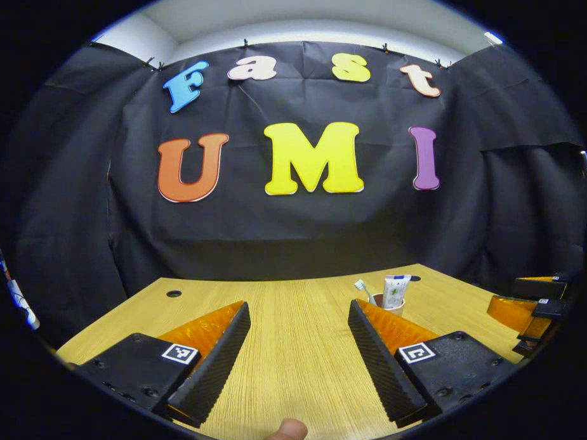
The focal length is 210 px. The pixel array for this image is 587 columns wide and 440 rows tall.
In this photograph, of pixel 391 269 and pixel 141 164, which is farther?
pixel 391 269

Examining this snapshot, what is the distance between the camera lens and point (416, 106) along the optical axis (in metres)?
0.603

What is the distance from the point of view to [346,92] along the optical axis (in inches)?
23.01

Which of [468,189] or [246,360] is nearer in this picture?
[246,360]

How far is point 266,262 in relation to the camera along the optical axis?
605 millimetres

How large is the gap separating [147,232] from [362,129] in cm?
81.8

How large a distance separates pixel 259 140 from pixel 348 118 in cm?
31.7

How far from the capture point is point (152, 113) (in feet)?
1.610

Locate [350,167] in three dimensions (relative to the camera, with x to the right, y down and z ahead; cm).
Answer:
(18.3, -19.5, 61.6)

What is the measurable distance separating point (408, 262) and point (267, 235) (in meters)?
0.536

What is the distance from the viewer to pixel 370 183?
627mm

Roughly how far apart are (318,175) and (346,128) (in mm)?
218

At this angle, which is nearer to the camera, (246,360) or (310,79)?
(246,360)

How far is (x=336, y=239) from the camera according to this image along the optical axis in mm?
626

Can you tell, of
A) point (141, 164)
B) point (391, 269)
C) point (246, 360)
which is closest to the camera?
point (246, 360)

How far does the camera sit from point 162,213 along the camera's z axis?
0.545 meters

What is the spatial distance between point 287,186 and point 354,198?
0.217 m

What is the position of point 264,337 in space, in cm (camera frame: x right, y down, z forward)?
(-6.1, 26.4, 33.7)

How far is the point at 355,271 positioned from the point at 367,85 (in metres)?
0.819

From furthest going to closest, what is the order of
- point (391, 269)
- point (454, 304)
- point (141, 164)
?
1. point (391, 269)
2. point (141, 164)
3. point (454, 304)

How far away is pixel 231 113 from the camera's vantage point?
1.823ft

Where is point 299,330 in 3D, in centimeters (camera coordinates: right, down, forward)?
(0.9, 25.9, 36.5)

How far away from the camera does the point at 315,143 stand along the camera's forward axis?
23.50 inches
